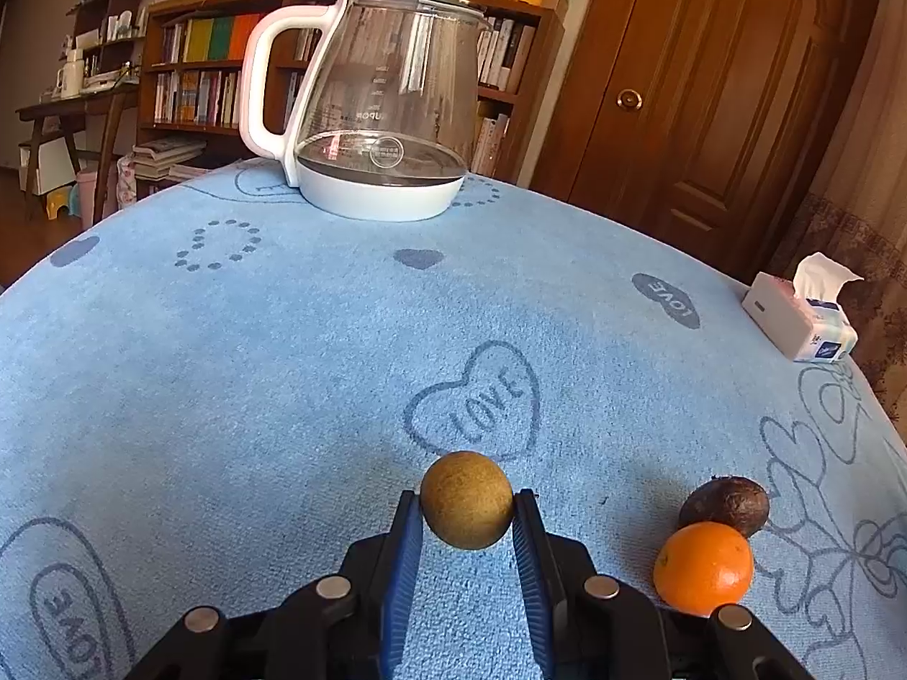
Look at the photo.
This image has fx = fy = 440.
Is the round brownish-green fruit at column 466, row 499 farther from the camera than the dark fruit at column 725, row 504, or is it the other way around?
Answer:
dark fruit
how far is it the blue desk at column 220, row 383 to the round brownish-green fruit at column 466, row 499
(in m)
Answer:
0.122
Does the width of the round brownish-green fruit at column 466, row 499 exceed 0.01 metres?
Answer:
Yes.
Estimate the camera's range to the blue desk. (in m)
Answer:
0.167
